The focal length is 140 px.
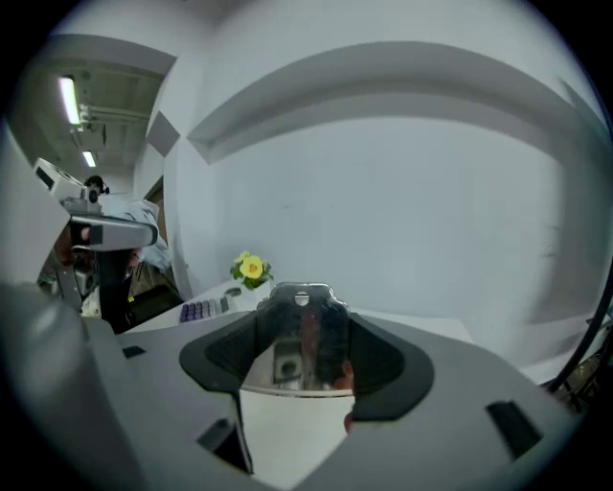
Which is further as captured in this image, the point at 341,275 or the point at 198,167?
the point at 198,167

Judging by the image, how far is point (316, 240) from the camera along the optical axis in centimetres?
53.5

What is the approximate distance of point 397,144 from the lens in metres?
0.357

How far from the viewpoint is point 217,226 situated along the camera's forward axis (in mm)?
790

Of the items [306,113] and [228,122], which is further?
[228,122]

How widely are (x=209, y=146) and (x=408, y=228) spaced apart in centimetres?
114.2

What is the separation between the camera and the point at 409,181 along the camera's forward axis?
0.369 m

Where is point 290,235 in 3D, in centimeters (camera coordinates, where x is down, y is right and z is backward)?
(-2.8, -7.0, -57.8)

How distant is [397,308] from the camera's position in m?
0.446

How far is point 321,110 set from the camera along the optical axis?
427mm

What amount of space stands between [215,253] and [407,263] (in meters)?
1.022

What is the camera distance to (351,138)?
411 mm

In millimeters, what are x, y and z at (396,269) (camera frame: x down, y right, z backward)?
(92, 292, -433)

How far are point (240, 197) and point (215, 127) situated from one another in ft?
1.414

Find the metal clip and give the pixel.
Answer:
(303, 336)

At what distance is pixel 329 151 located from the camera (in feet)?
1.482

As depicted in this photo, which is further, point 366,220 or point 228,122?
point 228,122

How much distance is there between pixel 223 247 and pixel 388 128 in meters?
0.968
